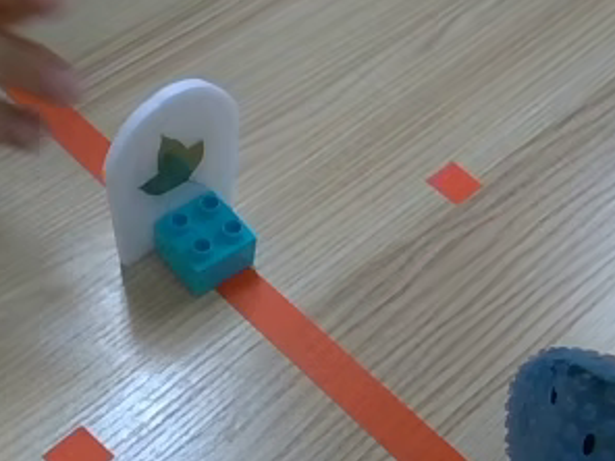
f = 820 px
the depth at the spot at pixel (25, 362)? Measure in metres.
It's 0.325 m away.
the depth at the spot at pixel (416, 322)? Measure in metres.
It's 0.354 m away.
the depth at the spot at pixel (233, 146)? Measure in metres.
It's 0.353 m away.
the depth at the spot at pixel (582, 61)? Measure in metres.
It's 0.470 m away.
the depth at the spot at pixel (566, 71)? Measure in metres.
It's 0.464 m away.
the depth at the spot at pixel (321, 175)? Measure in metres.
It's 0.404 m away.
